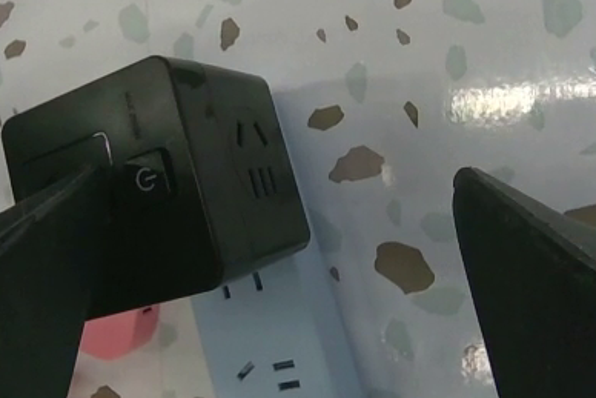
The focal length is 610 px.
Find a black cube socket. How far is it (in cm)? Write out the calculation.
Position in the image: (185, 132)
Endpoints: (112, 74), (205, 290)
Apparent size = √((205 − 112)² + (290 − 74)²) = 235 px
Actual size ≈ 5.8 cm
Distance = focal length × actual size ÷ apparent size = 610 × 5.8 ÷ 235 = 15.1 cm
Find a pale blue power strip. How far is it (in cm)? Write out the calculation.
Position in the image: (277, 346)
Endpoints: (215, 392), (350, 353)
Apparent size = √((350 − 215)² + (392 − 353)²) = 141 px
Actual size ≈ 4.8 cm
Distance = focal length × actual size ÷ apparent size = 610 × 4.8 ÷ 141 = 20.8 cm
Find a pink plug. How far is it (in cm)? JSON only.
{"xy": [112, 335], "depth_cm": 23.7}
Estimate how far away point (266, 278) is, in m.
0.199
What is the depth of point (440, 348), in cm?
20.2
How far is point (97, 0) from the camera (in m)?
0.266
